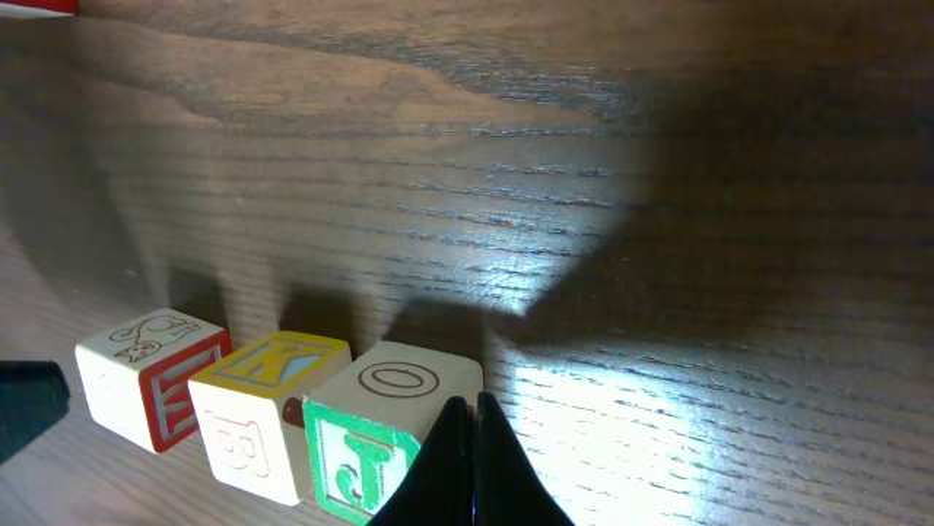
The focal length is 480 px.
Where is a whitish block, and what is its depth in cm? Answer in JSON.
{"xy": [251, 387], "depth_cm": 11.0}
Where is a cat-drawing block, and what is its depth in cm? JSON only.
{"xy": [140, 358], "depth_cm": 13.4}
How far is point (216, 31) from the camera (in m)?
0.119
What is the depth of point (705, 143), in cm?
8.0
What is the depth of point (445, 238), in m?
0.108
